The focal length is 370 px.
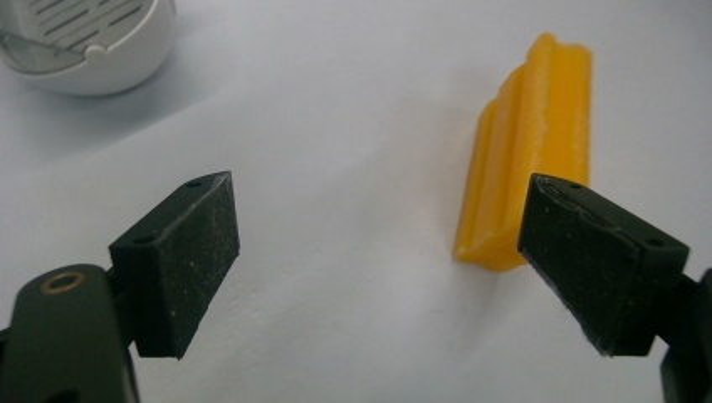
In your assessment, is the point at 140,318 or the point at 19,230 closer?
the point at 140,318

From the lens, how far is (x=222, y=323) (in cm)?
17.3

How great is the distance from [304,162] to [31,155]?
14.6 centimetres

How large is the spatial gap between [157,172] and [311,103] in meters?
0.098

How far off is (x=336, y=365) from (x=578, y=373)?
0.124m

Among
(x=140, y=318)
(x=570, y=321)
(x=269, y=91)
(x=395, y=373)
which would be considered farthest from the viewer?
(x=269, y=91)

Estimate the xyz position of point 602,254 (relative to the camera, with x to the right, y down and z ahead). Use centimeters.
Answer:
(4.9, 1.1, 7.3)

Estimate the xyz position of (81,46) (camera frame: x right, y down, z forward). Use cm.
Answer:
(-14.2, -8.0, 18.7)

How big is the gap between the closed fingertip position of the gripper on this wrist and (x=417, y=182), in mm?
115

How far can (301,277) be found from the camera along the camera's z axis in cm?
18.7

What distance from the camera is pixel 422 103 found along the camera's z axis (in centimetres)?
24.2

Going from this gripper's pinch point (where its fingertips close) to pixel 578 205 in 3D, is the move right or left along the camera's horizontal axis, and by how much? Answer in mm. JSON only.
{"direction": "right", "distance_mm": 45}

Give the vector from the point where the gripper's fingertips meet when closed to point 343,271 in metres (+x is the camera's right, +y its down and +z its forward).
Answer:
(-0.011, 0.041, 0.083)

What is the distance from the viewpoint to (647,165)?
24.7cm

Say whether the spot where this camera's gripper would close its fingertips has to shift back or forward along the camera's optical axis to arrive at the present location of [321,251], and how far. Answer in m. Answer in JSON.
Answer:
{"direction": "forward", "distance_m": 0.086}

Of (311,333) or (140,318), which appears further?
(311,333)

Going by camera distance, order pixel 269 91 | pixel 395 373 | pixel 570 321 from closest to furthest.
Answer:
pixel 395 373 → pixel 570 321 → pixel 269 91

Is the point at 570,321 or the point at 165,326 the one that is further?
the point at 570,321

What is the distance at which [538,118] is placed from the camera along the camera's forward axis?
159 mm

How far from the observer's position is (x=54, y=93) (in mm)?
210

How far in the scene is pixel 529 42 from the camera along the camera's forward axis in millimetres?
277

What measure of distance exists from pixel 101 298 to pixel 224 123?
0.170m

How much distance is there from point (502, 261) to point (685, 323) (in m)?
0.123

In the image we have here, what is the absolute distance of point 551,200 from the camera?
0.087m

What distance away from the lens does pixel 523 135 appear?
6.37 inches

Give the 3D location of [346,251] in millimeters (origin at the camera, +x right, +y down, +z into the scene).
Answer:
(-5, 26, 195)

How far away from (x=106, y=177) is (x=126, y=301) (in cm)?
16.1
